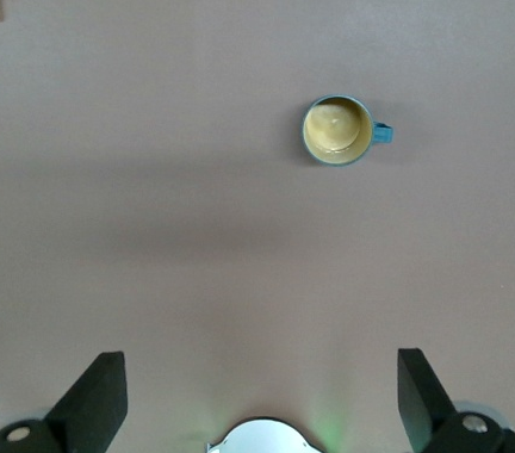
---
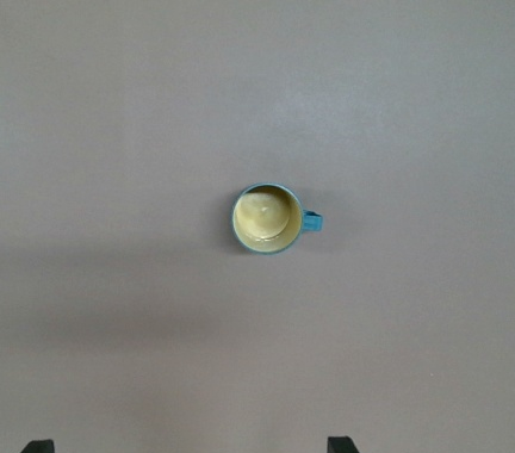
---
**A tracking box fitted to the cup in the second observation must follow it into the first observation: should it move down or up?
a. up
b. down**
a

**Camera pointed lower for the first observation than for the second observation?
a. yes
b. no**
a

